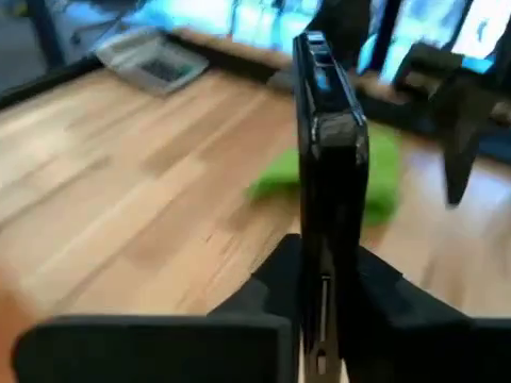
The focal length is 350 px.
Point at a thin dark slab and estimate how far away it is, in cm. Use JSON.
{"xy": [327, 160], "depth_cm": 6.4}
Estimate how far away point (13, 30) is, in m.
2.572
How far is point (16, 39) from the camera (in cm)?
246.3
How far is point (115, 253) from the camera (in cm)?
33.7
